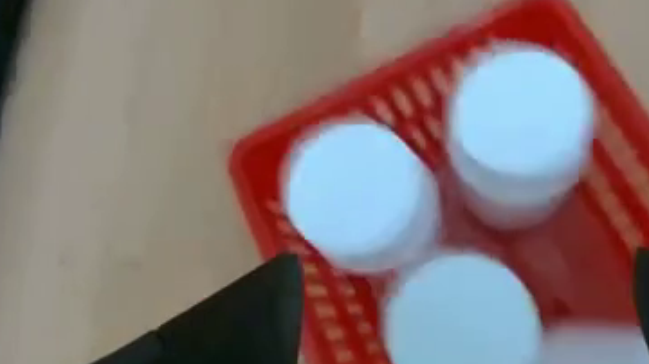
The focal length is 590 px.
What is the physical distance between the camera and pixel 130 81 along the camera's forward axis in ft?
0.847

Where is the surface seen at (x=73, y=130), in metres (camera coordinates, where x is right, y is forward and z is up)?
(-0.103, 0.260, 0.022)

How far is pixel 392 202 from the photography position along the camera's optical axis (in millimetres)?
140

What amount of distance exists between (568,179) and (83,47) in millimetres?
219

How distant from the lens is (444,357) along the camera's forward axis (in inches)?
5.08

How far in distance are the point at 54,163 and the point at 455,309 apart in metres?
0.192

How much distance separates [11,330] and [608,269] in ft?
0.732

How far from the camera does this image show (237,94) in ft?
0.797

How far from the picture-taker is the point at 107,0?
0.272m

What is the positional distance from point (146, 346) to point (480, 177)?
9.2cm

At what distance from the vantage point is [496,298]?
0.130 m

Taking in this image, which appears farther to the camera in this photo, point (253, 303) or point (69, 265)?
point (69, 265)

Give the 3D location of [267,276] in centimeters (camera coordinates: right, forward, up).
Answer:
(-0.9, 9.5, -1.5)

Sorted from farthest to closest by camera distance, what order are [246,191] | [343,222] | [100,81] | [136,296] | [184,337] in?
[100,81] → [136,296] → [246,191] → [343,222] → [184,337]

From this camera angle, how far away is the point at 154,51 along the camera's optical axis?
0.259 metres

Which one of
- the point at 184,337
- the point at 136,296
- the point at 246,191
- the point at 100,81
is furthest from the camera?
the point at 100,81

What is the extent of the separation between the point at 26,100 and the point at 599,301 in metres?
0.246

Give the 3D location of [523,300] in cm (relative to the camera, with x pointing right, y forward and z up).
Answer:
(4.5, 12.9, -2.7)

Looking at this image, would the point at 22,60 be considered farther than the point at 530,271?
Yes

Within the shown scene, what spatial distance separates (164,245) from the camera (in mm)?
235

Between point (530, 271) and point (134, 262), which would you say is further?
point (134, 262)

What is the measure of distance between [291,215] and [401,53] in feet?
0.354

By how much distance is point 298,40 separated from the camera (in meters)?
0.242
